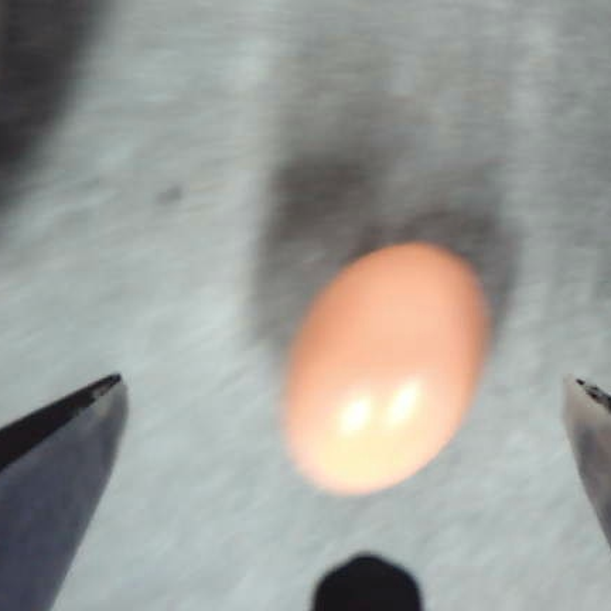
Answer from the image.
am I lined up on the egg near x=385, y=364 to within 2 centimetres Yep.
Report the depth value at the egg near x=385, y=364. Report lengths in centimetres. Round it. 14 centimetres from the camera.
